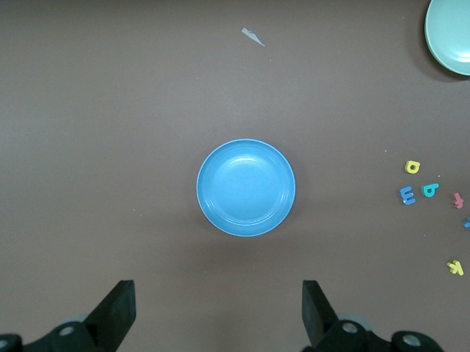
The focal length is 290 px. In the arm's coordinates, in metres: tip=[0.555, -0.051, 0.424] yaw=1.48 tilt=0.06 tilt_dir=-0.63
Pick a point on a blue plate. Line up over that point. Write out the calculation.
Blue plate: at (245, 187)
Spot straight below the gripper: (238, 181)
Offset right in the image ~ 0.014 m
Offset up in the image ~ -0.013 m
Image right, in the arm's axes = (cos(yaw), sin(yaw)) = (cos(1.48), sin(1.48)) = (0.091, 0.996)
Image up, in the arm's axes = (-sin(yaw), cos(yaw)) = (-0.996, 0.091)
Move = offset right * image right + offset up * image up = 0.014 * (0.091, 0.996) + (-0.013) * (-0.996, 0.091) = (0.014, 0.013) m
New position = tip + move = (0.555, -0.051) + (0.014, 0.013) = (0.569, -0.038) m
Distance to move = sqrt(0.014**2 + 0.013**2) = 0.019 m
Already lined up (within 0.02 m)? 0.019 < 0.02, so yes
